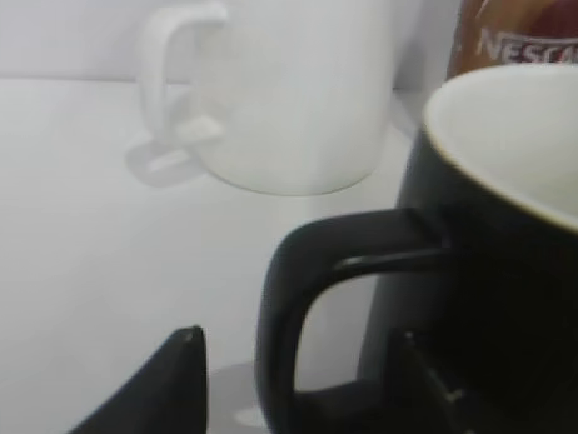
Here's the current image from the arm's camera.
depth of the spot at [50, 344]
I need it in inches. About 7.0 inches.
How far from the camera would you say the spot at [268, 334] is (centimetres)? About 11.1 centimetres.
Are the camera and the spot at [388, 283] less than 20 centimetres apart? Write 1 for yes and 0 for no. 1
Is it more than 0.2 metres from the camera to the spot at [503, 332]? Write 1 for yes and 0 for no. 0
